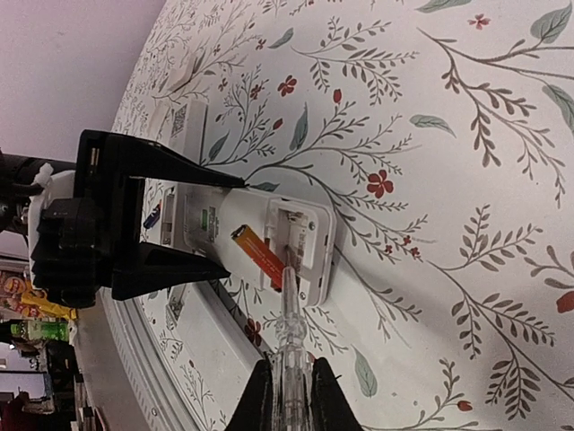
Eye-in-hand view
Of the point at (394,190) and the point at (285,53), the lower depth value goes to the point at (394,190).
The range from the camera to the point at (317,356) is 154 millimetres.
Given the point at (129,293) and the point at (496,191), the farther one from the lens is the point at (129,293).
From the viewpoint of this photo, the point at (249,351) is 176 millimetres away.
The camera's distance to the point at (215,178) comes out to 179 millimetres.
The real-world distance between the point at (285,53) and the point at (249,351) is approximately 210 millimetres.
